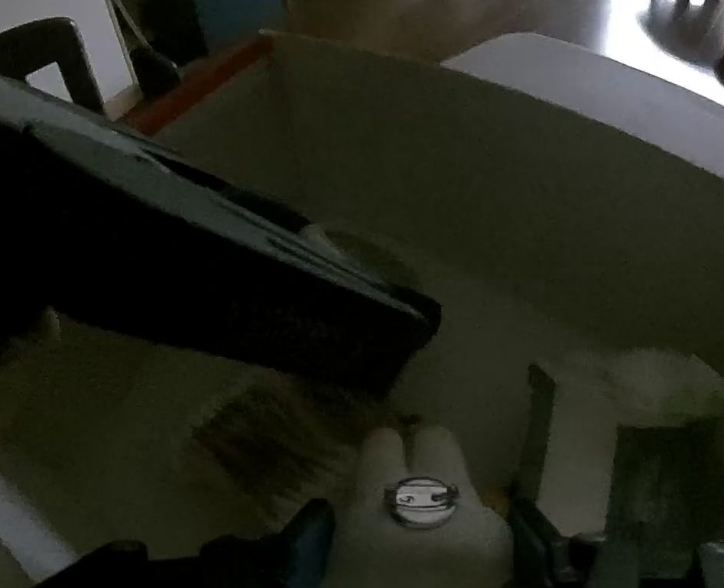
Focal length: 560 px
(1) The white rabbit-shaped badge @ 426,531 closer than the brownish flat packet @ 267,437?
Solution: yes
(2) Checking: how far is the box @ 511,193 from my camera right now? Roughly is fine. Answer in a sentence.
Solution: In this image, the depth of the box @ 511,193 is roughly 23 cm.
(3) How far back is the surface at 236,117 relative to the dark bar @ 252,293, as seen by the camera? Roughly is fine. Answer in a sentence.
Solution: The distance from the camera to the surface at 236,117 exceeds that to the dark bar @ 252,293 by 16 cm.
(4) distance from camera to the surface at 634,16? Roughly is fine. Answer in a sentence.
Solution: The camera depth at the surface at 634,16 is 213 cm.
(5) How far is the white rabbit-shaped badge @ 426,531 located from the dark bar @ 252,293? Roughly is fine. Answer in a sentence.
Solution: The straight-line distance between the white rabbit-shaped badge @ 426,531 and the dark bar @ 252,293 is 6 cm.
